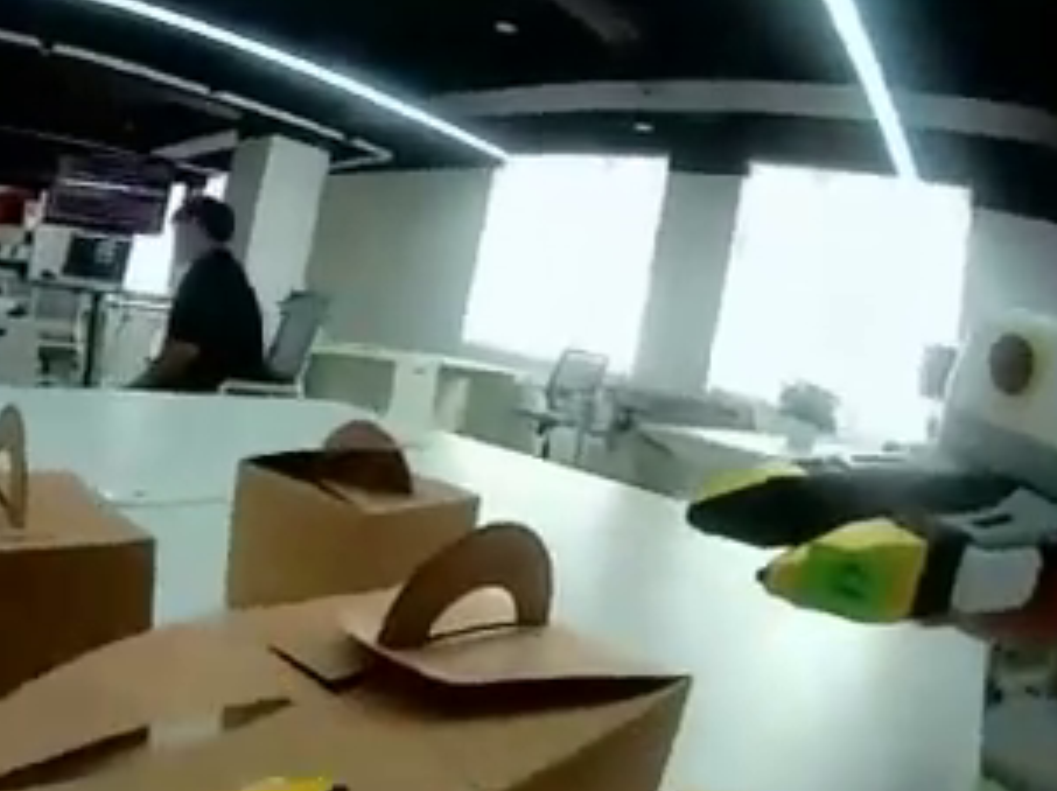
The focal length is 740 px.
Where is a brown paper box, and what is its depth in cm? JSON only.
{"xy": [341, 519], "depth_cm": 33.7}
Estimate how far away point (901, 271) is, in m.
3.90
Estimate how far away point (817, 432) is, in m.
3.04
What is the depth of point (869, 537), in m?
0.19
